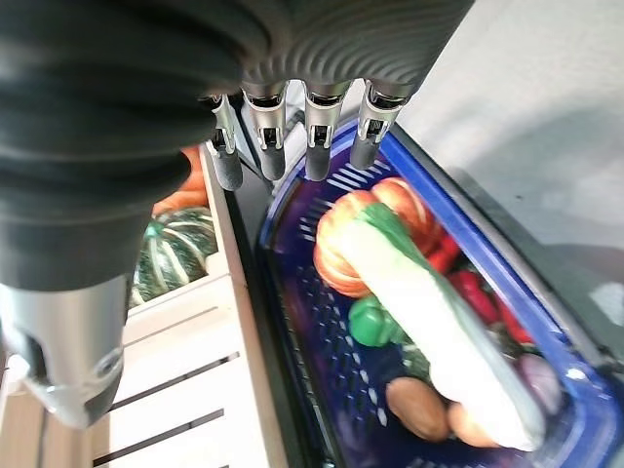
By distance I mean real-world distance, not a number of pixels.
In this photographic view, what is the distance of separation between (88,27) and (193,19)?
0.63 inches

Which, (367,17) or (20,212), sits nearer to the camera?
(20,212)

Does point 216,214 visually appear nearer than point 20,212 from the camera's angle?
No

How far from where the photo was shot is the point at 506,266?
290 mm

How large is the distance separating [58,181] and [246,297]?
0.433 meters

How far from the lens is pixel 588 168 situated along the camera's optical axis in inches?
20.95

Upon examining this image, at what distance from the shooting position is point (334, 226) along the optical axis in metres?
0.480

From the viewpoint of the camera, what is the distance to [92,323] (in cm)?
6.2

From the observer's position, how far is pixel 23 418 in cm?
46.2

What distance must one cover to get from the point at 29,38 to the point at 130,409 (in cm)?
68.6

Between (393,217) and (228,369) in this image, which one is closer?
(393,217)

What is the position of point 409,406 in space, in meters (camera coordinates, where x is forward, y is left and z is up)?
(0.474, -0.169, -0.235)

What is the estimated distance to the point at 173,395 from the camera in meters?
0.572

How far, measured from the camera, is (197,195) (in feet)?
2.087

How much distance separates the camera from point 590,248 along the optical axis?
508 millimetres

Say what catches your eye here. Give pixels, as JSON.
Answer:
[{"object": "green striped squash", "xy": [180, 254]}]

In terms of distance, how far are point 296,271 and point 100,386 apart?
0.509m

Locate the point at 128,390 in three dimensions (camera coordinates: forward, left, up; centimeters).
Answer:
(59.0, 31.9, -26.3)
